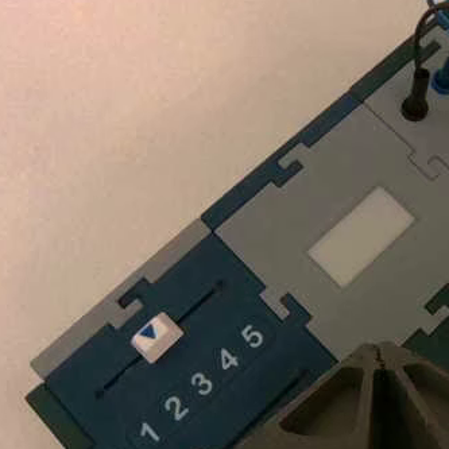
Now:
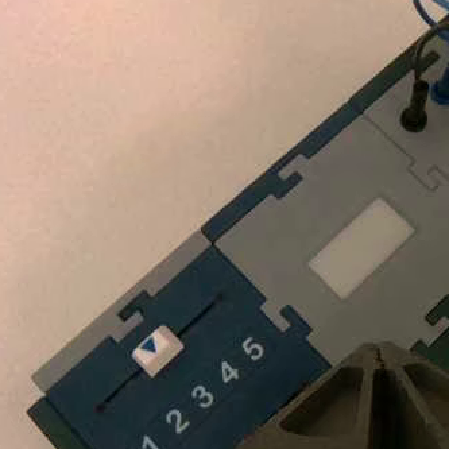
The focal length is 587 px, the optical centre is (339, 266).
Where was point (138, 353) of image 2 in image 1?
[137, 340]
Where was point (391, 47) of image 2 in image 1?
[393, 38]
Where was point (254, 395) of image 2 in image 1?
[253, 383]
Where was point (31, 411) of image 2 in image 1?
[30, 399]
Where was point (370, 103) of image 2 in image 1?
[370, 92]
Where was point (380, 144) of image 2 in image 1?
[381, 133]
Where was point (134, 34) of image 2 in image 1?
[134, 25]
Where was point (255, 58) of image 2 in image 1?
[255, 50]
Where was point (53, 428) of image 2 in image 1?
[52, 415]
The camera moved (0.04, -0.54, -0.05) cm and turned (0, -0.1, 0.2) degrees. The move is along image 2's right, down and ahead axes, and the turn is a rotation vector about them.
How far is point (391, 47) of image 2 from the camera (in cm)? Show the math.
Match in image 1: (393, 38)
Lens distortion: small
Corrected for the turn = (393, 38) rotated by (0, 0.1, -0.2) degrees = (393, 38)
Disparity in y = 38 - 47 = -9 px, too small to triangulate
Depth by eye: about 40.6 cm
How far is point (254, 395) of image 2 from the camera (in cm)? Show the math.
Match in image 1: (253, 383)
Lens distortion: small
Corrected for the turn = (253, 383) rotated by (0, 0.1, -0.2) degrees = (254, 383)
Disparity in y = 383 - 395 = -12 px
Pixels from centre = 383 - 266 = 117 px
Depth = (focal length * move down - pixels from centre * move ahead) / disparity = (587 * (-0.54) - 117 * (-0.05)) / (-12) = (-316.98 - (-5.85)) / (-12) = -311.13 / (-12) = 25.9 cm
